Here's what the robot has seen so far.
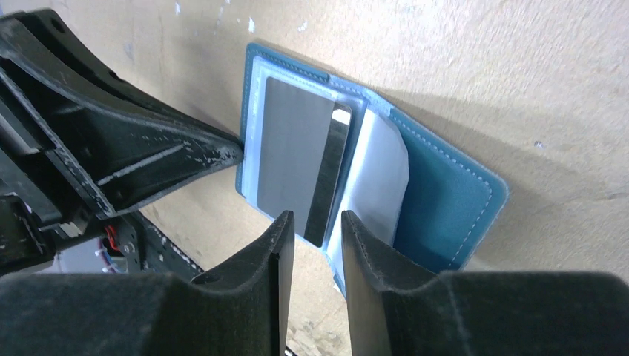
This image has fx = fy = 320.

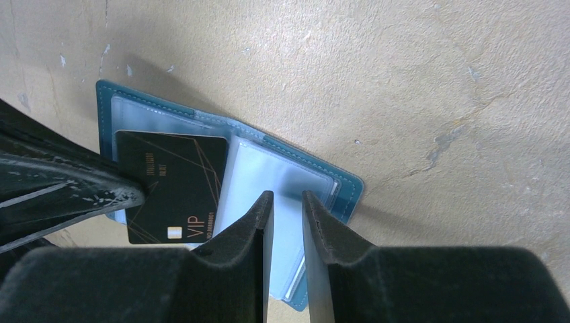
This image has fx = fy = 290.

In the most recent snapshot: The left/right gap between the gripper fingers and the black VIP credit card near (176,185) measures 6 cm left.
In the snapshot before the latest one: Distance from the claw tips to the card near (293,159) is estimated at 4 cm.
